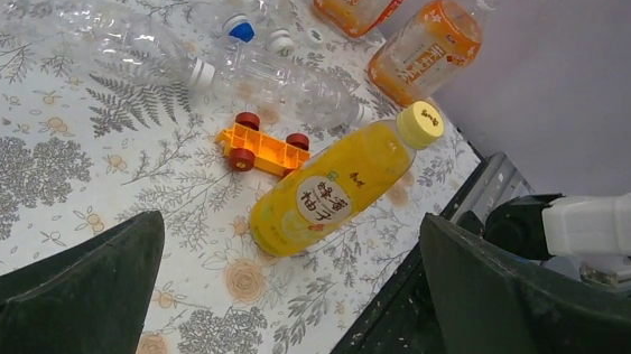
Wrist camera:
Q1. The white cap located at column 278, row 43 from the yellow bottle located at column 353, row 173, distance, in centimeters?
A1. ~26.3 cm

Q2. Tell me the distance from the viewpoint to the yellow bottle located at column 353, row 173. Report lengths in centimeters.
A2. ~33.3 cm

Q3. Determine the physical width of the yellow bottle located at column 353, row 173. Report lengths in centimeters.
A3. ~5.7 cm

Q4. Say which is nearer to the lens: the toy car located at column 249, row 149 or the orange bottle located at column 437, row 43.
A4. the toy car

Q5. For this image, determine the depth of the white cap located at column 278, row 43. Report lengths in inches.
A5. ~21.0 in

